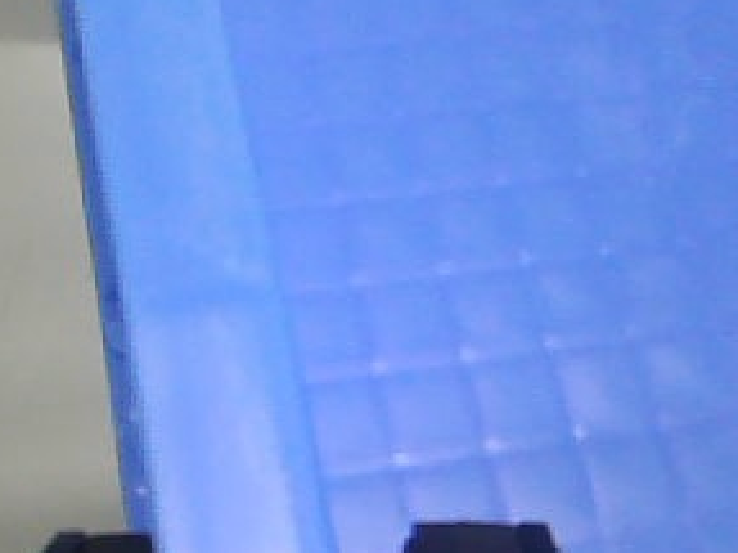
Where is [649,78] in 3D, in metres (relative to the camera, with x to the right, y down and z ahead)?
(0.071, -0.051, 0.329)

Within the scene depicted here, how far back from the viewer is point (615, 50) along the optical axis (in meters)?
0.331

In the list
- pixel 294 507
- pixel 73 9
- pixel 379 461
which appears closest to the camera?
pixel 294 507

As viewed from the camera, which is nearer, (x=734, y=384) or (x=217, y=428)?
(x=217, y=428)

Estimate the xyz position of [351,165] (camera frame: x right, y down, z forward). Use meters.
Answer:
(-0.005, -0.027, 0.310)

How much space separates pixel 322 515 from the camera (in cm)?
12.5

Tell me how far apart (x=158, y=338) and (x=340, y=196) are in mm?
182

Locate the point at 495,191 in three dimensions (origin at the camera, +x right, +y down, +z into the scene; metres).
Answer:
(0.030, -0.021, 0.309)

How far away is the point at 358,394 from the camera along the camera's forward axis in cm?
28.6

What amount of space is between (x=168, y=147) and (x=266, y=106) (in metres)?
0.175

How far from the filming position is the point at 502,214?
1.004ft

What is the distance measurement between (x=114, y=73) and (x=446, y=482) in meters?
0.156

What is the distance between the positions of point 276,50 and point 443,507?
123mm

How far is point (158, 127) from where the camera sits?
0.466 ft

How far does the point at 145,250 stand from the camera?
133 millimetres

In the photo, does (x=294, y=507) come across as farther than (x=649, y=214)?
No

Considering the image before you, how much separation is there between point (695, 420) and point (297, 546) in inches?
7.58

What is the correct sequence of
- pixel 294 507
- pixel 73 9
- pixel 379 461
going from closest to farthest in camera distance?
pixel 294 507 < pixel 73 9 < pixel 379 461

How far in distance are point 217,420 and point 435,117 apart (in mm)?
206

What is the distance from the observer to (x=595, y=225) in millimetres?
307

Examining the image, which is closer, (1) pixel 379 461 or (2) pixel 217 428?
(2) pixel 217 428

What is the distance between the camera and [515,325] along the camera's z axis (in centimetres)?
29.2

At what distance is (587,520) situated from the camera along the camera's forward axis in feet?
0.894
